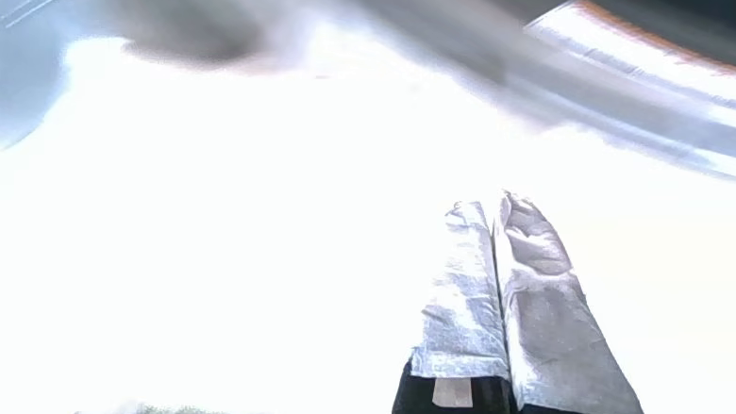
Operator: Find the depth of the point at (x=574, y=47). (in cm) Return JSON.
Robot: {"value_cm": 34.7}
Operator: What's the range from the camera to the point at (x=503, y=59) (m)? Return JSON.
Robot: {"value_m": 0.363}
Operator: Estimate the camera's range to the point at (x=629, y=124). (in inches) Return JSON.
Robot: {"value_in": 14.5}
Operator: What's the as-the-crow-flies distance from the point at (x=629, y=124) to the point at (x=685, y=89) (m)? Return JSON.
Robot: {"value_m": 0.040}
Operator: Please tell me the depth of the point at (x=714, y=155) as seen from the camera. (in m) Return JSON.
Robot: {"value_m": 0.358}
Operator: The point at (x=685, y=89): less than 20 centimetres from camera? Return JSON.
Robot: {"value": false}
